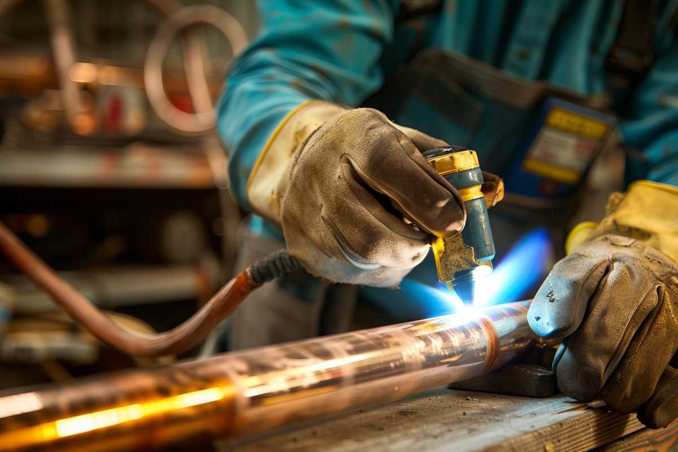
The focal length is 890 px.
**What is the depth value of the glove cuff at (284, 155) in centimeters? Round it. Answer in JSON.**
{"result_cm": 80}

**I want to know how far the brown leather glove at (358, 195) is from the camera. I need it in centimeters. Round it. Answer in JSON.**
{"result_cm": 69}

**Estimate the extra distance from the camera to the point at (305, 80) compared with the point at (186, 385). I need it in centimeters. Round it. Answer in JSON.**
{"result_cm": 39}

**the warning label sticker further than 50 cm from cam
Answer in JSON.**
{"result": true}

**How far is the point at (610, 101) from where the picture was taken in centimeters? Round it. Answer in JSON.**
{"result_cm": 115}

**How far is the point at (326, 375) from where the picture was taken in centimeters? Round it. Answer in JSON.**
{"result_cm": 63}

**Please estimate how far the warning label sticker at (565, 146) lies from the glove cuff at (284, 155). I need it in centimeters. Round it. Answer in JSON.**
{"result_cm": 46}

